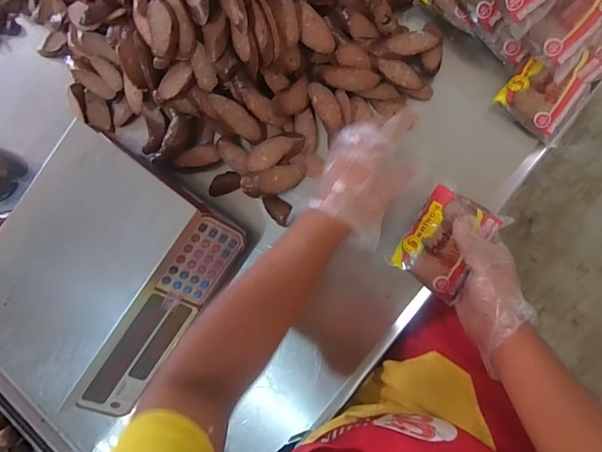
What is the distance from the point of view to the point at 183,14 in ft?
1.756

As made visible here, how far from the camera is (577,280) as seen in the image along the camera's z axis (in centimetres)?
128.2

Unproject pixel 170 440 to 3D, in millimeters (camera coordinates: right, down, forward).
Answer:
(-105, 172, 340)

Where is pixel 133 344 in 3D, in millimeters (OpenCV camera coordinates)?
(-247, 173, 613)

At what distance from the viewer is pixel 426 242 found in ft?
1.745

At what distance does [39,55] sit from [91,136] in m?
0.289

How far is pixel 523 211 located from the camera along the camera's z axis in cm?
133.3

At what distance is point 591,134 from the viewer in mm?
1259

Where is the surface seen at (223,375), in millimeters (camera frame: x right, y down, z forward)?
(-77, 148, 416)

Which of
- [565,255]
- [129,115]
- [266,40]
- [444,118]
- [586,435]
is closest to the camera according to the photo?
[586,435]

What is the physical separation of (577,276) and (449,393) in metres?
1.024

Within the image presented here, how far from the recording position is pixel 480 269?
49.1 centimetres

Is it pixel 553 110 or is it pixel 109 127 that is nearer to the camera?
pixel 553 110

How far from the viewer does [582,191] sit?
1267 mm

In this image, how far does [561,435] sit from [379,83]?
1.634 ft

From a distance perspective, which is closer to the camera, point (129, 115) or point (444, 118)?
point (444, 118)

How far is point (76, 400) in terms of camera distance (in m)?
0.596

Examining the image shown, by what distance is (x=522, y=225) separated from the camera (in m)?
1.331

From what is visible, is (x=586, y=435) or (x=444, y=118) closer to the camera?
(x=586, y=435)

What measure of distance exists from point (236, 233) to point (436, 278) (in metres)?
0.299

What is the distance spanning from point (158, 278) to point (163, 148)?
0.215 meters

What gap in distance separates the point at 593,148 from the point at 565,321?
574mm

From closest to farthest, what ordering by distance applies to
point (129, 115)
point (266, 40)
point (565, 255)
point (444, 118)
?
point (266, 40) < point (444, 118) < point (129, 115) < point (565, 255)
